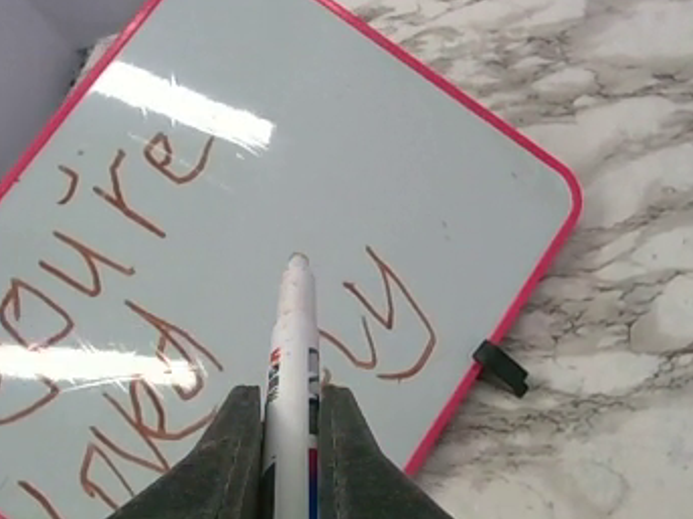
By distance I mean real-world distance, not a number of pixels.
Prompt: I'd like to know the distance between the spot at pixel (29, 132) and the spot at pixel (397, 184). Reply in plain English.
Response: A string stretched from the spot at pixel (29, 132) to the spot at pixel (397, 184) would measure 66.2cm.

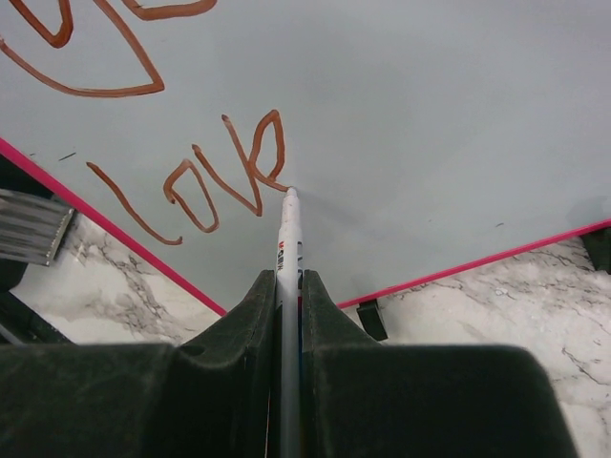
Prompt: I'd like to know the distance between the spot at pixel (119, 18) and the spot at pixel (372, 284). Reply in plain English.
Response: A string stretched from the spot at pixel (119, 18) to the spot at pixel (372, 284) would measure 19.8cm.

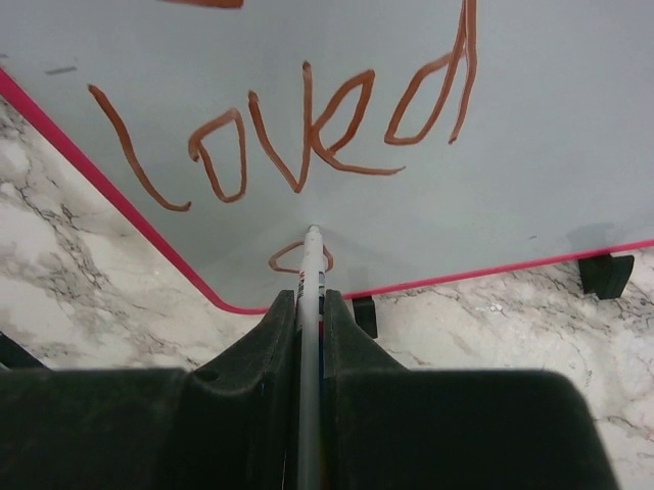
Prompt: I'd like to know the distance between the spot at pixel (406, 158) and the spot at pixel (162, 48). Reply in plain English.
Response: A string stretched from the spot at pixel (406, 158) to the spot at pixel (162, 48) would measure 9.3cm.

